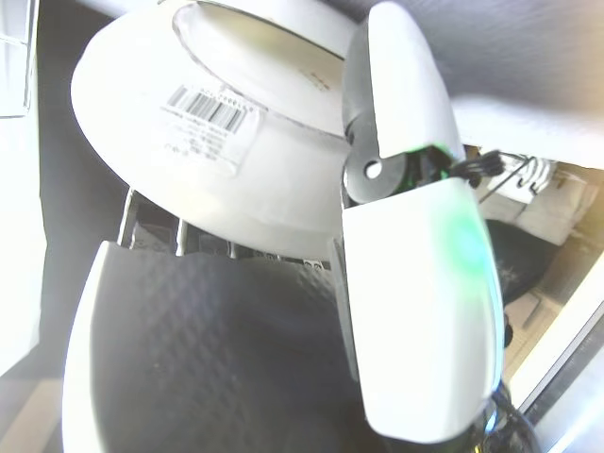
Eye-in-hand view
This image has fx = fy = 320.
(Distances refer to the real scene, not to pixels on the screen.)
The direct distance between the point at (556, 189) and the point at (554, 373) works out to 101 cm.
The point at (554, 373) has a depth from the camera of 40 cm.
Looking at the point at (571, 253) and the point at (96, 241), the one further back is the point at (571, 253).
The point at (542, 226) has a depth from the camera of 120 cm.
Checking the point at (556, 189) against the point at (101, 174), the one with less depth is the point at (101, 174).
